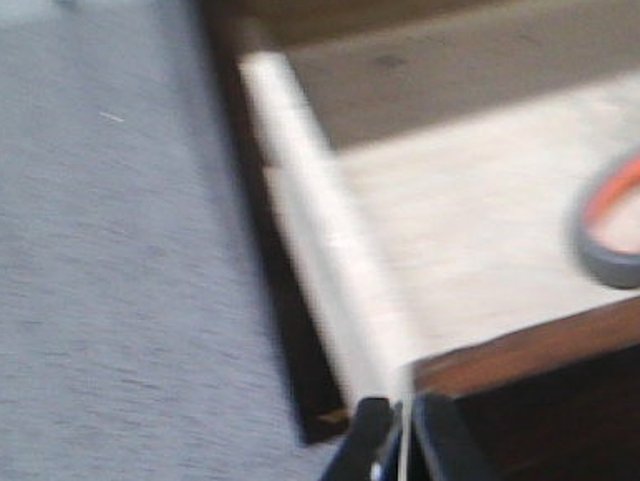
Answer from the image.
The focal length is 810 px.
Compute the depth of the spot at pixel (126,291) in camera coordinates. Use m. About 0.441 meters from the camera.
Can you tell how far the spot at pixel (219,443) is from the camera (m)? Estimated at 0.357 meters.
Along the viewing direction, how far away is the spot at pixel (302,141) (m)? 0.211 meters, roughly.
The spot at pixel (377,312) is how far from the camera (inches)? Maybe 6.4 inches.
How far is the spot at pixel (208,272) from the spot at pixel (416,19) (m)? Roughly 0.176 meters.
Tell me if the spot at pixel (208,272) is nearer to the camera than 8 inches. no
